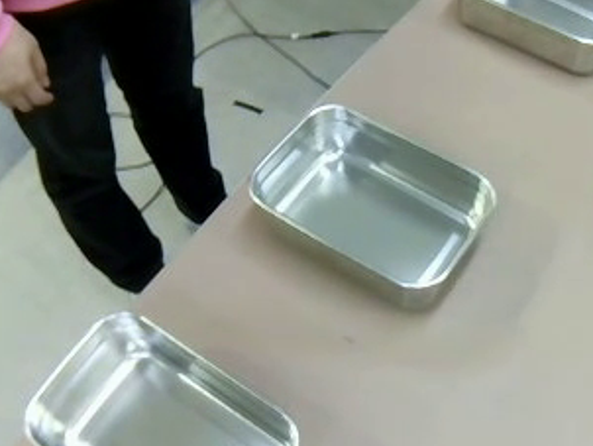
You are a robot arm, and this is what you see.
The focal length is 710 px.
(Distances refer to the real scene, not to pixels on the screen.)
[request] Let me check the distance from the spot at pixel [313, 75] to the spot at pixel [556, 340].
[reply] about 1.53 m
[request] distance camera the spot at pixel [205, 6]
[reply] about 2.18 m
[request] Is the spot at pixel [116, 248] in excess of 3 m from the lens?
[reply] no
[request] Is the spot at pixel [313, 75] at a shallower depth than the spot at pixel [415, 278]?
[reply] no
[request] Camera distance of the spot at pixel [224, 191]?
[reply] about 1.66 m
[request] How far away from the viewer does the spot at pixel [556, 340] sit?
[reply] about 0.54 m
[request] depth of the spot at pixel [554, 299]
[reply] about 0.57 m
